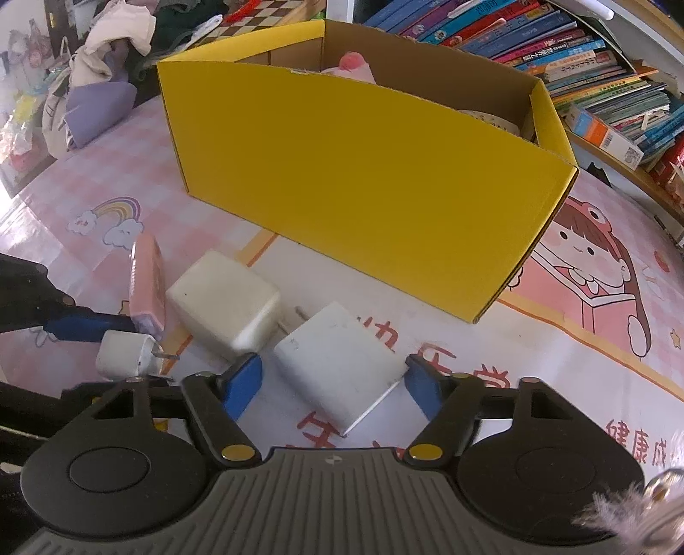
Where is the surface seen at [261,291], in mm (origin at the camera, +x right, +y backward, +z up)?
(-35, -156, -4)

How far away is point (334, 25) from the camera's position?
258 mm

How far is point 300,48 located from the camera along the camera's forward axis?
0.256 m

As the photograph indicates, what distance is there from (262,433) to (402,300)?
0.365 ft

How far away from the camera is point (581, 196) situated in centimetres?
30.0

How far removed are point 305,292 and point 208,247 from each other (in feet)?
0.254

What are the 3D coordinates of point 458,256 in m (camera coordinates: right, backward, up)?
(0.064, -0.151, 0.014)

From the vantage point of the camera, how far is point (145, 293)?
0.158 m

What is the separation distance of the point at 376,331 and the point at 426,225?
67mm

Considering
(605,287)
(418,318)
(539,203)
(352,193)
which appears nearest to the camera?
(539,203)

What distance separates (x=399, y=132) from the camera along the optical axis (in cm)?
11.8

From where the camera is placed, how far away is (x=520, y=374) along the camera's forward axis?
0.165 metres

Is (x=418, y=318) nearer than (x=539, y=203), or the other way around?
(x=539, y=203)

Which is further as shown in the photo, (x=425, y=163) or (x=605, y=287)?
(x=605, y=287)

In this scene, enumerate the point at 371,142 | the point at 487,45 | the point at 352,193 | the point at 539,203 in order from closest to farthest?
1. the point at 539,203
2. the point at 371,142
3. the point at 352,193
4. the point at 487,45

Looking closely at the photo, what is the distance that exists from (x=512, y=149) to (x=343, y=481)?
0.119 meters

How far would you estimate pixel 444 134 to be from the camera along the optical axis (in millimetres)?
109

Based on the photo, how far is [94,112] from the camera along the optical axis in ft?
0.956

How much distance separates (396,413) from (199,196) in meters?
0.211

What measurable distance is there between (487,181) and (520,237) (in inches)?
1.22

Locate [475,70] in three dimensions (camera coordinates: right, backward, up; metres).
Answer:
(0.136, -0.229, 0.203)

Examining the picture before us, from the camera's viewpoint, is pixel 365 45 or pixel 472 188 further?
pixel 365 45

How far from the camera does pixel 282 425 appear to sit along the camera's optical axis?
14.5cm
